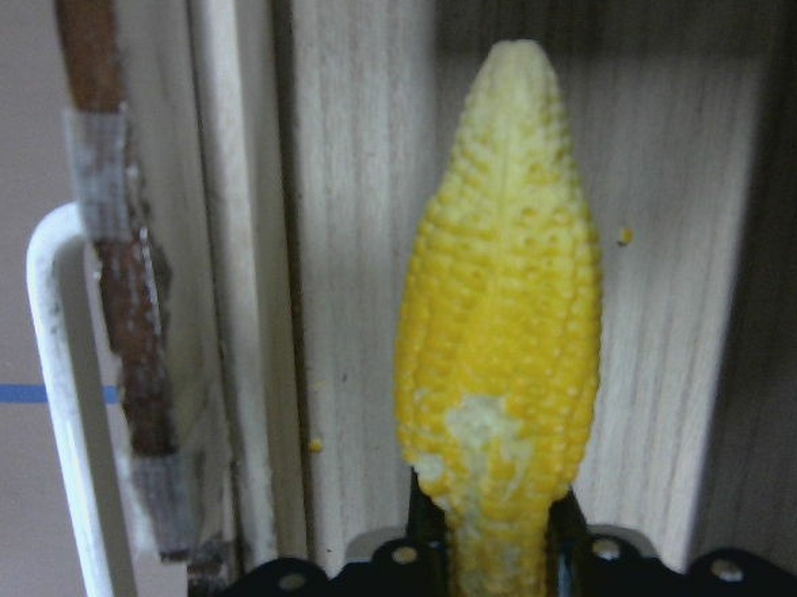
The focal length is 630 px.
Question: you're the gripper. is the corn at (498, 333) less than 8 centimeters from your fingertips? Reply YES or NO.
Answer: YES

